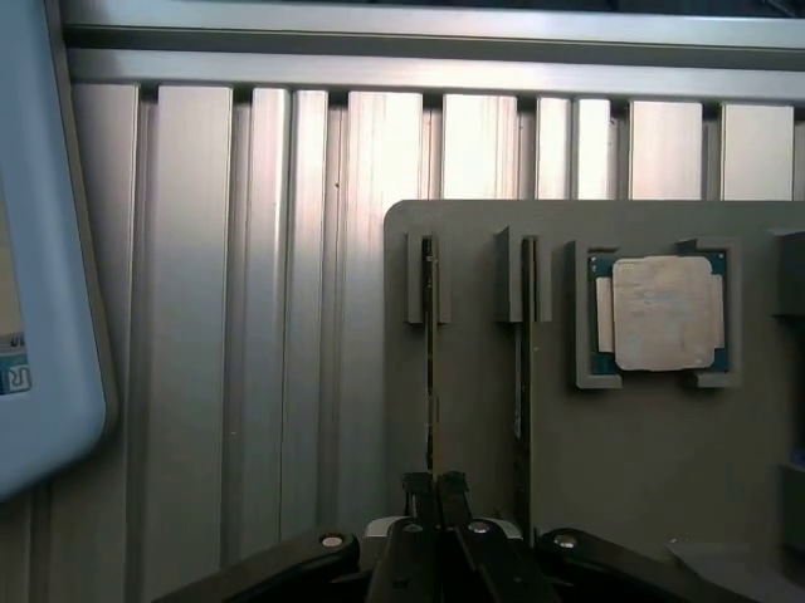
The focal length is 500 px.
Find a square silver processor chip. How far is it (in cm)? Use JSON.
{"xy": [663, 304], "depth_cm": 18.6}
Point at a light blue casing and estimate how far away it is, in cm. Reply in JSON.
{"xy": [54, 421], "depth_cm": 16.9}
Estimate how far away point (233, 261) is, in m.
0.208
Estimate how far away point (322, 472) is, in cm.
20.5
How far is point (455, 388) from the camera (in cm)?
19.9
